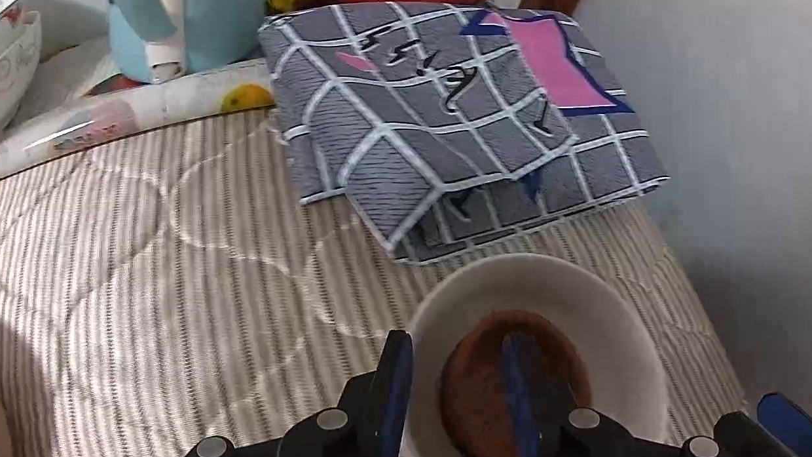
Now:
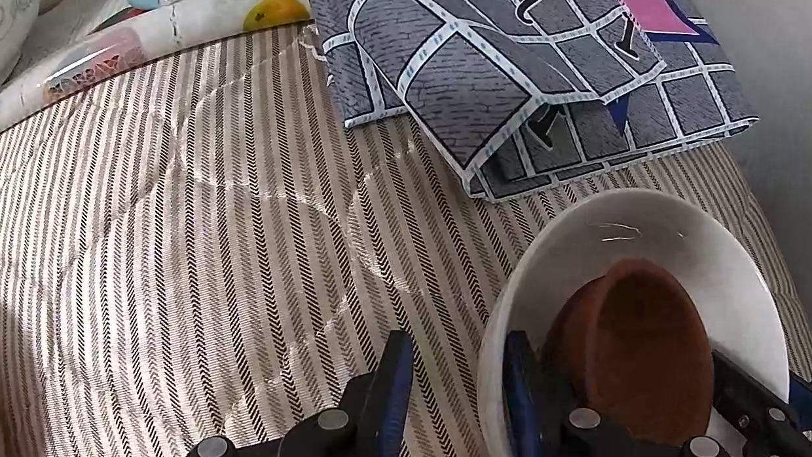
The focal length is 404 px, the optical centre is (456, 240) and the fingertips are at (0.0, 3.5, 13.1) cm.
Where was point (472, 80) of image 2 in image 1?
[392, 175]
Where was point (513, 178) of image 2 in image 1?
[434, 244]
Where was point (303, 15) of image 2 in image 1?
[269, 101]
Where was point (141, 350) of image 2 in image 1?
[140, 374]
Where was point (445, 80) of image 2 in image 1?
[372, 175]
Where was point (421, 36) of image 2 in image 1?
[356, 137]
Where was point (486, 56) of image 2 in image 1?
[402, 156]
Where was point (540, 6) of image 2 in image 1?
[464, 95]
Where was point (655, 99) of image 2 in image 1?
[567, 169]
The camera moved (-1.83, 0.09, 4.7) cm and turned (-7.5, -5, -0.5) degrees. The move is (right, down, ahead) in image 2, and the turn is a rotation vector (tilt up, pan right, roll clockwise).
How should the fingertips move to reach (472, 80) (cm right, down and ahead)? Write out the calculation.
Match in image 1: (392, 175)
Lens distortion: small
Corrected for the turn = (392, 175) rotated by (7.5, 5, 0.5) degrees = (427, 120)
Disparity in x = 427 - 472 = -45 px
Pixels from centre = 427 - 456 = -29 px
Depth = (focal length * move right - pixels from centre * move ahead) / disparity = (404 * (-1.83) - (-29) * 4.7) / (-45) = (-739.32 - (-136.3)) / (-45) = -603.02 / (-45) = 13.4 cm
Right of the camera ≈ 0.6 cm
Down from the camera ≈ -5.6 cm
From the fingertips = (right, down, depth) - fingertips = (0.6, -5.6, 13.4) - (0.0, 3.5, 13.1) = (0.6, -9.1, 0.3) cm
Would the fingertips close on that exact spot? no
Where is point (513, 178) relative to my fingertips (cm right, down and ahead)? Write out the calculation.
Match in image 1: (434, 244)
Lens distortion: small
Corrected for the turn = (434, 244) rotated by (7.5, 5, 0.5) degrees = (469, 191)
Disparity in x = 469 - 513 = -44 px
Pixels from centre = 469 - 456 = 13 px
Depth = (focal length * move right - pixels from centre * move ahead) / disparity = (404 * (-1.83) - 13 * 4.7) / (-44) = (-739.32 - 61.1) / (-44) = -800.42 / (-44) = 18.2 cm
Right of the camera = (x - centre x) * depth / focal length = (513 - 456) * 18.2 / 404 = 2.6 cm
Down from the camera = (y - centre y) * depth / focal length = (178 - 240) * 18.2 / 404 = -2.8 cm
From the fingertips = (right, down, depth) - fingertips = (2.6, -2.8, 18.2) - (0.0, 3.5, 13.1) = (2.6, -6.3, 5.1) cm
Would the fingertips close on that exact spot? no
